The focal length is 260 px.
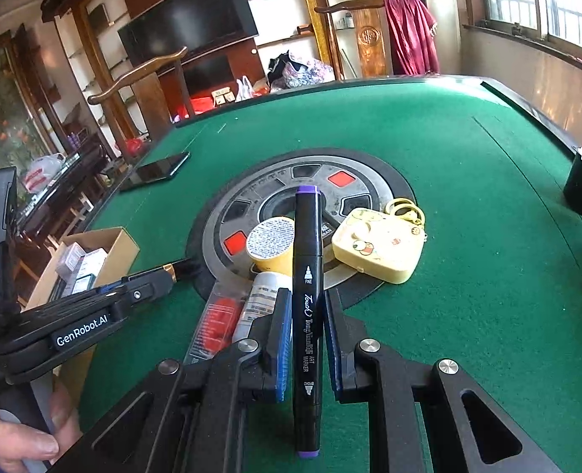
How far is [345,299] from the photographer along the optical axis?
171 mm

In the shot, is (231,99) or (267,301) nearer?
(267,301)

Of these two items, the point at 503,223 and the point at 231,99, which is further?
the point at 231,99

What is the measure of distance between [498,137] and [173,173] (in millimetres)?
490

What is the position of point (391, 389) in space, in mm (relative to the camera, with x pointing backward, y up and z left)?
(-57, -41, -26)

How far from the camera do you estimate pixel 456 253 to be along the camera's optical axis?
6.56 inches

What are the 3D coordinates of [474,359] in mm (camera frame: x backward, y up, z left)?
(-114, -75, -109)

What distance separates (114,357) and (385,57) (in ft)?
4.182

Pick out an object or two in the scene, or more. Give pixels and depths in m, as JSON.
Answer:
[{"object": "yellow jar", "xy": [271, 241], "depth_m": 0.177}, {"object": "red insert", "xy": [219, 321], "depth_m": 0.168}, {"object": "pale yellow case", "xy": [378, 244], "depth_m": 0.170}]

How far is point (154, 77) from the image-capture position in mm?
732

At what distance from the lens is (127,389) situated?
15.7cm

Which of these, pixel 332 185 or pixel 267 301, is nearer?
pixel 267 301

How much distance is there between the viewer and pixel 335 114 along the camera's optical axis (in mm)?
386

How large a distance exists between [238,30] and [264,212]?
2041 millimetres

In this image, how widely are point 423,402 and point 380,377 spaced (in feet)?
0.067

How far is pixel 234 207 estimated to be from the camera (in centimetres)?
27.7

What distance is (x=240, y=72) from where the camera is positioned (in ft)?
6.155

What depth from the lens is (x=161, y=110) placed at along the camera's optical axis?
0.829m
